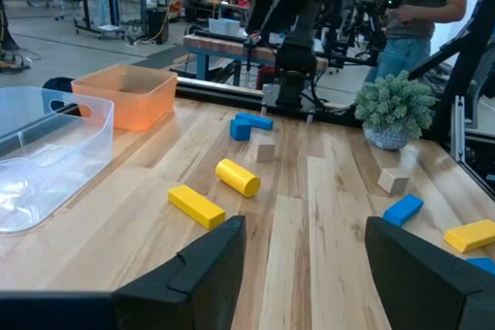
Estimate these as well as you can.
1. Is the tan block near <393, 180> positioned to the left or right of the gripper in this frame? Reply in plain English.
Confirmed: right.
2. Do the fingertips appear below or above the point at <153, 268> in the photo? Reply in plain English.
The fingertips appear above the point at <153, 268> in the photo.
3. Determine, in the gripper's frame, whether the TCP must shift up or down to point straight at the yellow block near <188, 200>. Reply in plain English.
Move down.
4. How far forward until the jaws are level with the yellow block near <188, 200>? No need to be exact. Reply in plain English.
238 mm in the pointing direction.
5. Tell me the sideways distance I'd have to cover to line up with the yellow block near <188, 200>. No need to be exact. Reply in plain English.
I'd say 120 mm to the left.
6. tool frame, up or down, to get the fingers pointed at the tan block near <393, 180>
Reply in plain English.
The gripper should go down.
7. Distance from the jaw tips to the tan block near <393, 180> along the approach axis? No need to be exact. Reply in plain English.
352 mm forward.
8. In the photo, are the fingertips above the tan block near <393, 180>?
No.
